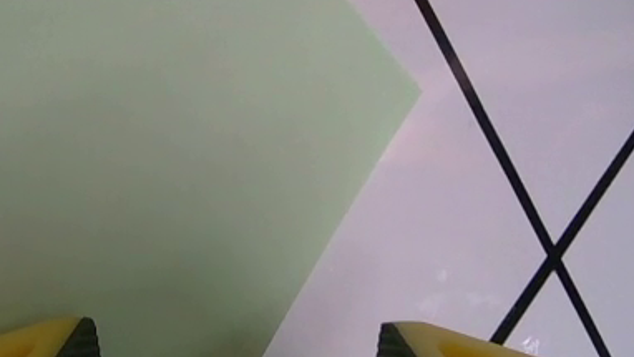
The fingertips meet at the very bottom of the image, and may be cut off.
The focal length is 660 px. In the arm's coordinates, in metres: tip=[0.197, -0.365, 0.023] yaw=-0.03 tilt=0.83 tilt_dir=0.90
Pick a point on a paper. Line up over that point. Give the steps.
Paper: pixel (0, 9)
Going straight down, the gripper lands at: (187, 335)
Gap right in the picture ~ -0.032 m
Gap up in the picture ~ 0.049 m
Picture right, in the arm's axes = (cos(yaw), sin(yaw)) = (cos(-0.03), sin(-0.03)) = (1.000, -0.030)
Picture up, in the arm's axes = (-sin(yaw), cos(yaw)) = (0.030, 1.000)
Move = gap right * picture right + gap up * picture up = -0.032 * (1.000, -0.030) + 0.049 * (0.030, 1.000) = (-0.031, 0.050) m
Goal = tip + move = (0.197, -0.365) + (-0.031, 0.050) = (0.166, -0.315) m
Distance to move = sqrt((-0.031)**2 + 0.050**2) = 0.059 m
Lined up before moving (within 0.02 m)? 0.059 >= 0.02, so no
